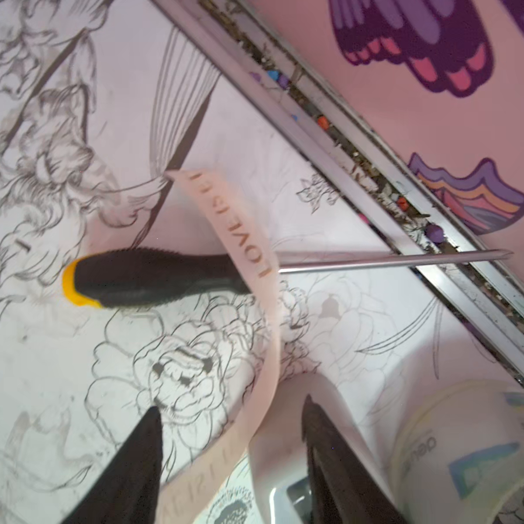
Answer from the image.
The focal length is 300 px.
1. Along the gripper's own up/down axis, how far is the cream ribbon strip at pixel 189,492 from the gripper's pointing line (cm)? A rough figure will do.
In the wrist camera image, the vertical offset of the cream ribbon strip at pixel 189,492 from the gripper's pointing line is 10 cm down.
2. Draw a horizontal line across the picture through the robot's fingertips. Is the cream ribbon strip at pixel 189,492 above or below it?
In the picture, the cream ribbon strip at pixel 189,492 is below the robot's fingertips.
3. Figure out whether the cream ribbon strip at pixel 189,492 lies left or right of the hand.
The side of the gripper that the cream ribbon strip at pixel 189,492 is on is the left.
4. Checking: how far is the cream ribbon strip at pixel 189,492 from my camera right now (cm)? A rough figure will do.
The estimated depth of the cream ribbon strip at pixel 189,492 from the camera is 17 cm.
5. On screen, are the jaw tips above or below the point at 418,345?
In the image, the jaw tips are below the point at 418,345.
